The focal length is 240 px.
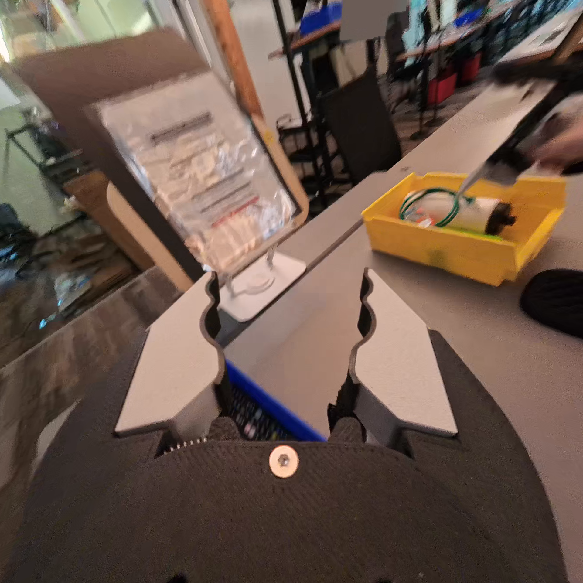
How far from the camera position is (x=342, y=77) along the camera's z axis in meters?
3.254

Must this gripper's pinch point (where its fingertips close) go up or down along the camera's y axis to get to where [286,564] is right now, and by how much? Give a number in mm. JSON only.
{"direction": "down", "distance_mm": 57}

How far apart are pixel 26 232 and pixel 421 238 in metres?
5.669

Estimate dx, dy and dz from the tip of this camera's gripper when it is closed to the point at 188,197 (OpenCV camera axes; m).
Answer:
(-0.181, -0.152, 0.278)

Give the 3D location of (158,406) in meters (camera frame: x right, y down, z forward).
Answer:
(-0.035, 0.030, 0.065)

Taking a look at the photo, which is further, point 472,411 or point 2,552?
point 2,552

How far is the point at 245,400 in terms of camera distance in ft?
1.285

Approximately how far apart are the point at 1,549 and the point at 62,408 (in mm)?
639

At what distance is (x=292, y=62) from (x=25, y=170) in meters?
6.134

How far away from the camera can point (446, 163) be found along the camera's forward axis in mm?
883

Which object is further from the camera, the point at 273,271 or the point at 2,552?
the point at 2,552

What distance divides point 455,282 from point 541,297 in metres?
0.119

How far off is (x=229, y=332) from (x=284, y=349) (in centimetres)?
14.9

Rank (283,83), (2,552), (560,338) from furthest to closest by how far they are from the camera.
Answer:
(283,83), (2,552), (560,338)

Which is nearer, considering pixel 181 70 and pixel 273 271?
pixel 181 70

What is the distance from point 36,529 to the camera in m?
0.045

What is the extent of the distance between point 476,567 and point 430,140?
139.2cm

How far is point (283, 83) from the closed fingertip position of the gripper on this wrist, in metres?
6.036

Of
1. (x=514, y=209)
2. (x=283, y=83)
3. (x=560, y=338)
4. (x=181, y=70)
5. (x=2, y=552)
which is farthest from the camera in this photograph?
(x=283, y=83)

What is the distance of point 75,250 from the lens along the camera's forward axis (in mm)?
2604

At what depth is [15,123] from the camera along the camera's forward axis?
4.464 meters

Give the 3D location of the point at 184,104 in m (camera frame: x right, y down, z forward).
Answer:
(-0.184, -0.320, 0.419)

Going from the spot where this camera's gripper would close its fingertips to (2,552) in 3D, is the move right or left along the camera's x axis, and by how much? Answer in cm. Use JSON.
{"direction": "left", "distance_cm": 125.7}

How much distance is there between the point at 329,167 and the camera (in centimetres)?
266.2

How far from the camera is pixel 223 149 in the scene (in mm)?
456

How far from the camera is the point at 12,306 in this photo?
308.8 cm

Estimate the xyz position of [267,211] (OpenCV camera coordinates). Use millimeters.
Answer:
(-50, -167, 508)
